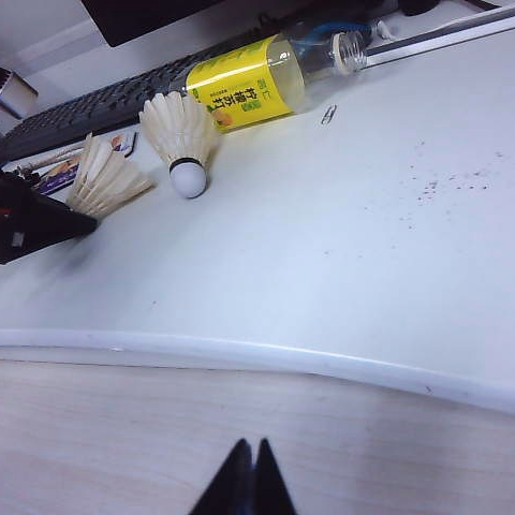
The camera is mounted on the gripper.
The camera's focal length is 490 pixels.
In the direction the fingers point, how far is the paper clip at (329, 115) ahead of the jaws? about 332 mm
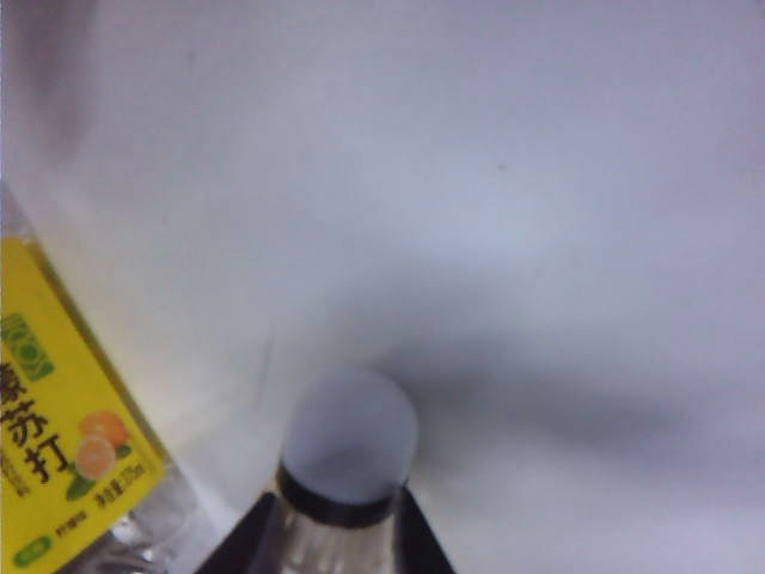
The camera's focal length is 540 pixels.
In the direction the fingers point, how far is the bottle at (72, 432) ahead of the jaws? about 45 mm
